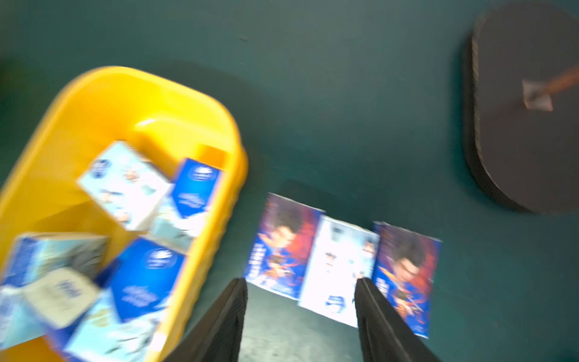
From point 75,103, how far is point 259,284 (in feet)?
0.729

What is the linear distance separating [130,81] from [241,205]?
0.154 metres

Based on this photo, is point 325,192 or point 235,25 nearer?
point 325,192

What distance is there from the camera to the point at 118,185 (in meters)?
0.201

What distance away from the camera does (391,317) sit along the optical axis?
69 millimetres

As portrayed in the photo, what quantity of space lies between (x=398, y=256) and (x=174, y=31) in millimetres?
368

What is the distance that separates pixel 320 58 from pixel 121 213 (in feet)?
0.890

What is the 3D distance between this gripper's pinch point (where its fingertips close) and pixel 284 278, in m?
0.092

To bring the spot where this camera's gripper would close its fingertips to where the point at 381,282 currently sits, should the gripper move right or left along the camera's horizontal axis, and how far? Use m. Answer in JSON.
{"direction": "right", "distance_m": 0.079}

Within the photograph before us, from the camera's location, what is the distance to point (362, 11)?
0.880 ft

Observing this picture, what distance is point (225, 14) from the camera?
0.274 meters

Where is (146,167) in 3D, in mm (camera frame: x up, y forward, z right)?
(11, 209, -150)

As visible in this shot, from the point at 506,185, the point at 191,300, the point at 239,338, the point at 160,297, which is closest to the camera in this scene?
the point at 239,338

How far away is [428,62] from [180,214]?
32.7 cm

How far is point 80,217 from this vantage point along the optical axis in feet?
0.696

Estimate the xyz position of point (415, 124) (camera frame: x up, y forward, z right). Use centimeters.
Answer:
(6.0, 23.7, 14.4)

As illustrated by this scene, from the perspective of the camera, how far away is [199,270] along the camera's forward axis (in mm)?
173

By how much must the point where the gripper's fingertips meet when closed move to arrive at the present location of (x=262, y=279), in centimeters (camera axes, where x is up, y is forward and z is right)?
(-3.3, 8.6, -2.7)

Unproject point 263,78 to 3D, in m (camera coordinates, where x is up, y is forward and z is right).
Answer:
(0.117, 0.253, -0.036)

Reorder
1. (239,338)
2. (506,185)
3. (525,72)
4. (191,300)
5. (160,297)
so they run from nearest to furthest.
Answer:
(239,338)
(160,297)
(191,300)
(506,185)
(525,72)

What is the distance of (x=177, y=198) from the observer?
19.5cm

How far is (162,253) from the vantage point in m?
0.166

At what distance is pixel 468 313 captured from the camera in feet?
0.646

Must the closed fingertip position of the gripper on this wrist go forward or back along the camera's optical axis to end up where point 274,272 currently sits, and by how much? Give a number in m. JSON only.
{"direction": "forward", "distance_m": 0.087}

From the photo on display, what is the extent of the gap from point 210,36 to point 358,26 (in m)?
0.196

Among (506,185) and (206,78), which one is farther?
(206,78)
